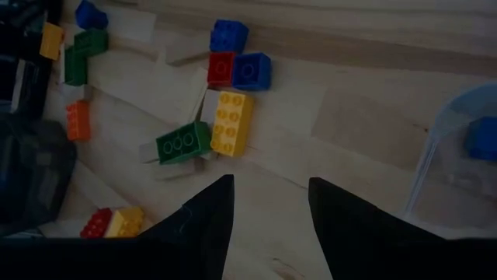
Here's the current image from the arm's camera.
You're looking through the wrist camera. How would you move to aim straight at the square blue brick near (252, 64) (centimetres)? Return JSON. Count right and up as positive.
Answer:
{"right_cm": -0.9, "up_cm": 3.9}
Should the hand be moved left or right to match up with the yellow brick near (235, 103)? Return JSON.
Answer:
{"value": "left"}
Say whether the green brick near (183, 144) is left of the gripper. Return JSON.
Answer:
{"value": true}
